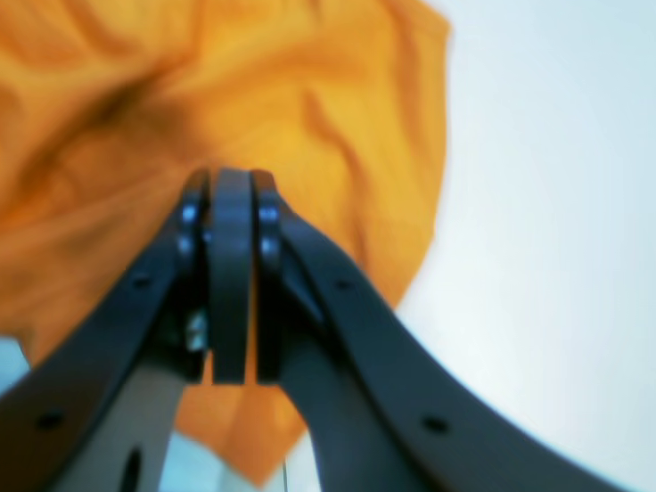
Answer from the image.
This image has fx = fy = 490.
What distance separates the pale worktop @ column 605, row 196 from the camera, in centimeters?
21.2 centimeters
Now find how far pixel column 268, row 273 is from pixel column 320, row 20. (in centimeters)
15.1 centimeters
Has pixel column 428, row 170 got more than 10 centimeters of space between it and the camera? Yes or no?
Yes
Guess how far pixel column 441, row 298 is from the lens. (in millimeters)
207 millimeters
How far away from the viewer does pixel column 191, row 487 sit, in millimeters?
198 millimeters
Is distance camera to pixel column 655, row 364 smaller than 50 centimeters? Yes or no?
Yes
